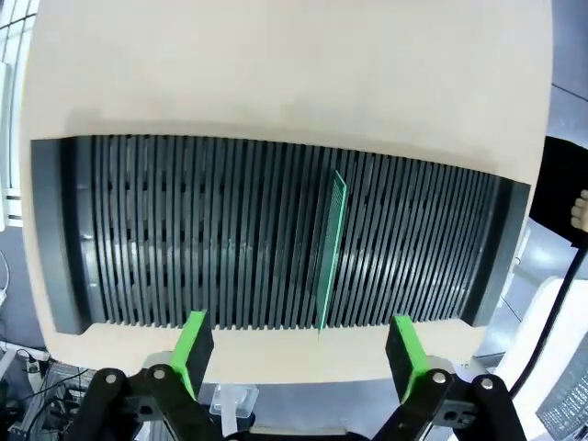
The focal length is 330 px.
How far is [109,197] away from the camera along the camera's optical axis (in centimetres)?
24.6

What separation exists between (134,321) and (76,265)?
79 millimetres

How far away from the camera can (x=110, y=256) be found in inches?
10.20

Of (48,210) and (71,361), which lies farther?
(71,361)

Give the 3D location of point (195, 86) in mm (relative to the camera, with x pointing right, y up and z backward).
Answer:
(-82, 120, -251)

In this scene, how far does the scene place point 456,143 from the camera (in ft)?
1.025

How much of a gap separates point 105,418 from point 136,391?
1.6cm

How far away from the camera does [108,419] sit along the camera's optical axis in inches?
2.87

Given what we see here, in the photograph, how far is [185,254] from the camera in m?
0.276

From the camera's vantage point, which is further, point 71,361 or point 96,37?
point 71,361

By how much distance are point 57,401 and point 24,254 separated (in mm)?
670

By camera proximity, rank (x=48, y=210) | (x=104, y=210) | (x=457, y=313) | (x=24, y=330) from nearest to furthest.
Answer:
(x=48, y=210) → (x=104, y=210) → (x=457, y=313) → (x=24, y=330)

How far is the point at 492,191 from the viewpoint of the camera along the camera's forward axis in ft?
1.028

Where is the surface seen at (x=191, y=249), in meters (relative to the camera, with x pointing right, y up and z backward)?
(-0.087, -0.017, -0.273)

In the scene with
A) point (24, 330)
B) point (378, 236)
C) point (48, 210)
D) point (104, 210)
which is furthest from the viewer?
point (24, 330)

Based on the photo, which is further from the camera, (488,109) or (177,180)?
(488,109)

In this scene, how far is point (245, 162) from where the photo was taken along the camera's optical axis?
0.856 ft

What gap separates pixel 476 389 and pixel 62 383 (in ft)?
5.326

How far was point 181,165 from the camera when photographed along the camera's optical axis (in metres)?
0.248

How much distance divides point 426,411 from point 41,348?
1.821 metres

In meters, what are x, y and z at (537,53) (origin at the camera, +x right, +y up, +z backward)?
(0.313, 0.225, -0.293)

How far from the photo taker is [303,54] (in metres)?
0.258

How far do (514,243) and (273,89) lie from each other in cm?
30.4
